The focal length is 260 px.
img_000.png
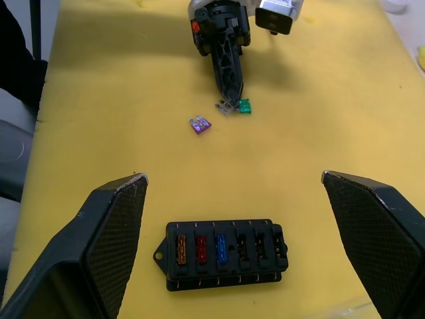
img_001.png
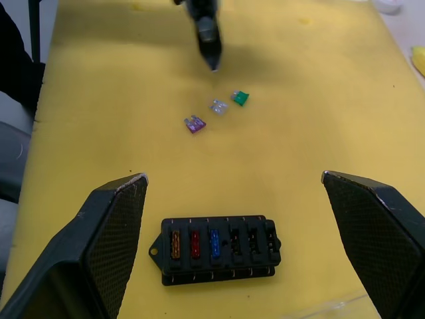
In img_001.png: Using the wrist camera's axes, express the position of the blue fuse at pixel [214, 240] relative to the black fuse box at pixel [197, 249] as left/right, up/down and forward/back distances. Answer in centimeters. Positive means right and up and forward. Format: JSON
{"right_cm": 1.2, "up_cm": 0.5, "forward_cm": 0.6}
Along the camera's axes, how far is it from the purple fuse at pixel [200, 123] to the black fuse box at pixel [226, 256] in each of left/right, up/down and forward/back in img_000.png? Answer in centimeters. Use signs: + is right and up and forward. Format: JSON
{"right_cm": 2.3, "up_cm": -10.8, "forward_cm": -8.1}
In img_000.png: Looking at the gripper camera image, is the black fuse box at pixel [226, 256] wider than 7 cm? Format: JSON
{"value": false}
